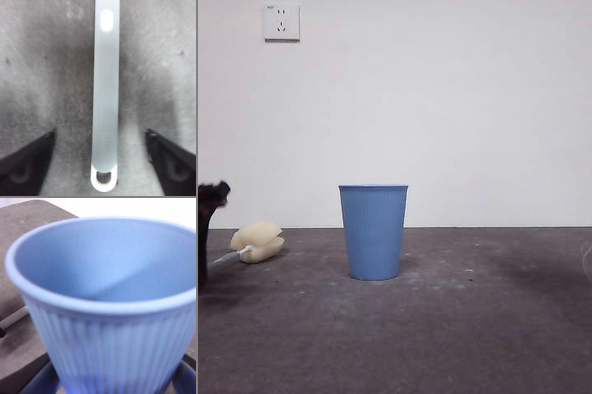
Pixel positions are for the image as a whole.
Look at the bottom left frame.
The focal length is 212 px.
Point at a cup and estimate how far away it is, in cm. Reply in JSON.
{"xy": [117, 316], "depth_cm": 5.4}
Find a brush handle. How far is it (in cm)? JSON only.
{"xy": [12, 317], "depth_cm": 48.3}
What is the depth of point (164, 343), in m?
0.07
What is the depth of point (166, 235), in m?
0.10
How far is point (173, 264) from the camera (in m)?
0.10
